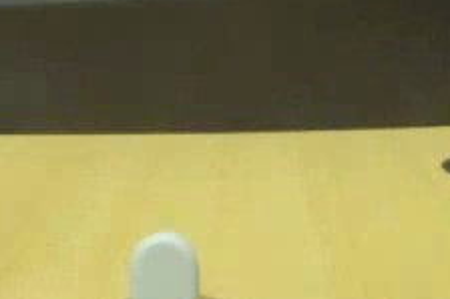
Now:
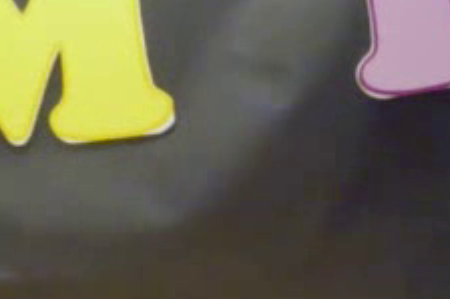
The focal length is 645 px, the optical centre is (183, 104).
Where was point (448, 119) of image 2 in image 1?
out of view
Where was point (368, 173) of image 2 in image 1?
out of view
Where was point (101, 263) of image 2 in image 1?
out of view
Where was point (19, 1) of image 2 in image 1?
out of view
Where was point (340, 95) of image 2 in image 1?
out of view
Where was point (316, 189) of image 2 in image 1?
out of view
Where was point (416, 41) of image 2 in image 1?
out of view
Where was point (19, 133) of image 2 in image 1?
out of view
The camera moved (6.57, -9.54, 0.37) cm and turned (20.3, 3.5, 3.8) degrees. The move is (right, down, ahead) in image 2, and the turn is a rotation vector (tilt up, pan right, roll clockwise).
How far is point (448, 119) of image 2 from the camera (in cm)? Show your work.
In image 1: out of view, so can't triangulate
Depth: about 68.6 cm
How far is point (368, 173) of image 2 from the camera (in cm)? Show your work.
In image 1: out of view, so can't triangulate
Depth: about 69.9 cm
